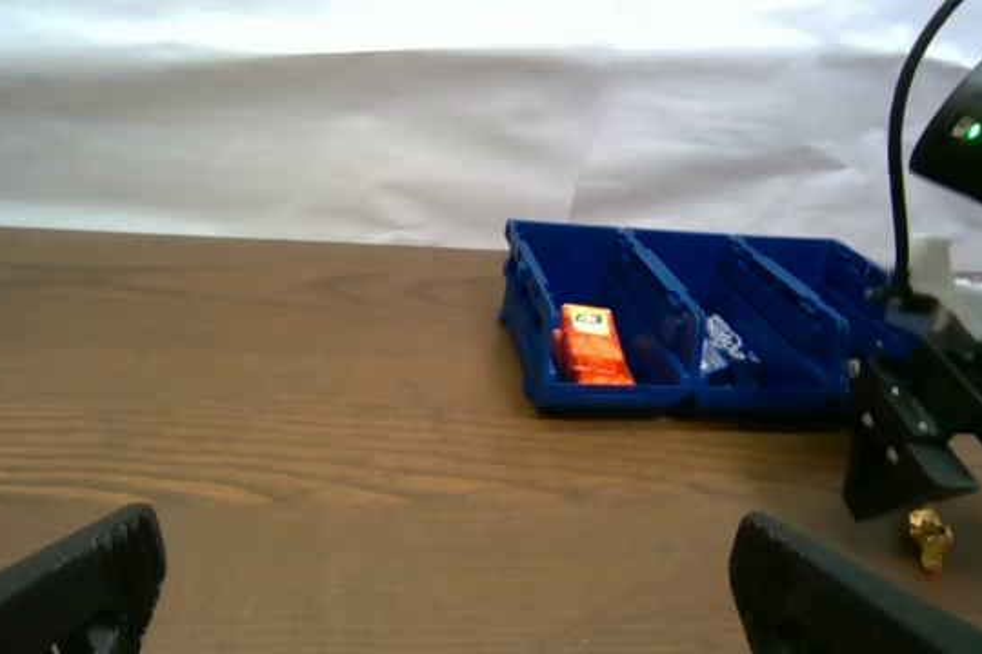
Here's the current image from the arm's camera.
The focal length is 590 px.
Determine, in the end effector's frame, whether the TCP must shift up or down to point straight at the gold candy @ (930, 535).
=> Down
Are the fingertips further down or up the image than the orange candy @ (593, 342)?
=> Down
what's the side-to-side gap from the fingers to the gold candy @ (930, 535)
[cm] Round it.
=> Right by 26 cm
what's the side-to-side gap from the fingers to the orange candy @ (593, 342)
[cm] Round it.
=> Right by 9 cm
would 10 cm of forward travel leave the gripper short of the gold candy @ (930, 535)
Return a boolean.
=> True
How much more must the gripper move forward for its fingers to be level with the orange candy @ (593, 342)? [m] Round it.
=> Roughly 0.29 m
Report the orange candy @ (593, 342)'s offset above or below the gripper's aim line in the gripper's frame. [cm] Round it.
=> Down by 11 cm
